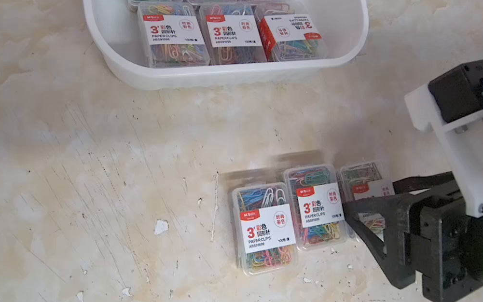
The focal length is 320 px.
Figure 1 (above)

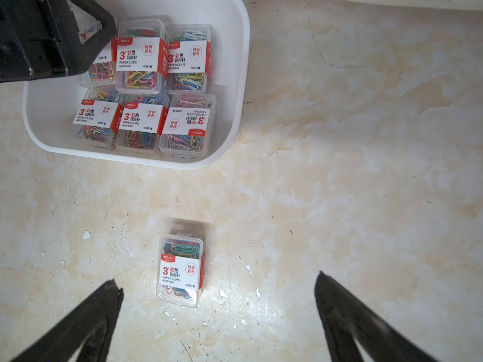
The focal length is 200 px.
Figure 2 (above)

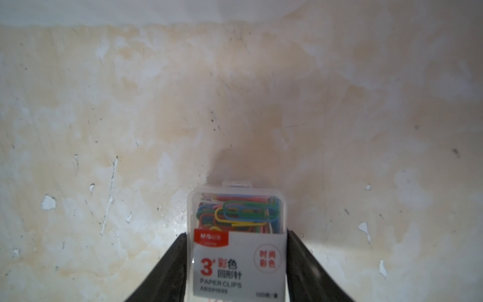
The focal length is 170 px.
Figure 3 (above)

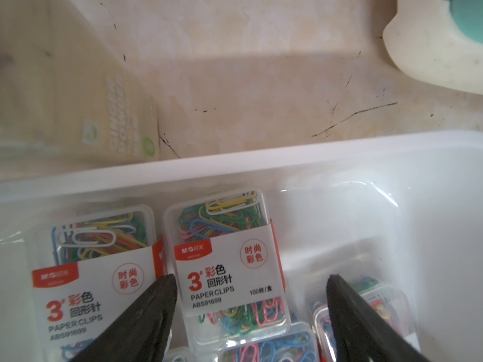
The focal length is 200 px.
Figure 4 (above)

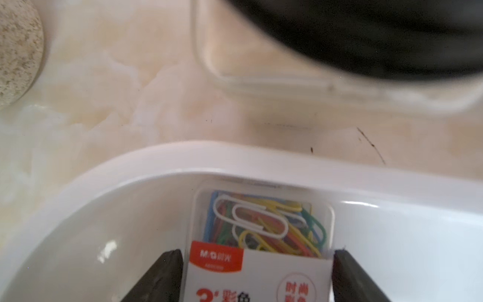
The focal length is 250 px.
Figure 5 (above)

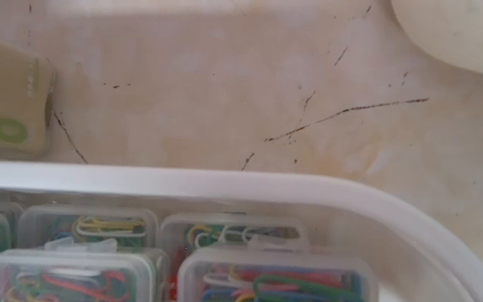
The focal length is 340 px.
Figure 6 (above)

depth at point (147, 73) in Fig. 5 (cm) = 11.1
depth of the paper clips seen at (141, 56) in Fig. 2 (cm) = 20.5
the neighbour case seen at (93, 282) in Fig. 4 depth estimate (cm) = 8.8
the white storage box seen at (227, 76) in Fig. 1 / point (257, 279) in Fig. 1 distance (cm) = 16.9
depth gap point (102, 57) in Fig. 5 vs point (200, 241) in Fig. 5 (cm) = 2.8
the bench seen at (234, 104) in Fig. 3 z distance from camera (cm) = 10.9
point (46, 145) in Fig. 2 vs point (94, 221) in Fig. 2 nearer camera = point (46, 145) in Fig. 2
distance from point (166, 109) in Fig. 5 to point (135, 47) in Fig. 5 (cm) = 3.1
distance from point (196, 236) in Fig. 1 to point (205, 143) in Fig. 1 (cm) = 7.9
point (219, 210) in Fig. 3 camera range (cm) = 9.1
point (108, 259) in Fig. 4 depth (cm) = 8.9
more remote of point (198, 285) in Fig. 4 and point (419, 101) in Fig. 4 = point (419, 101) in Fig. 4
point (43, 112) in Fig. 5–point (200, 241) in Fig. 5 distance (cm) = 9.3
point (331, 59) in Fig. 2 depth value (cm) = 23.5
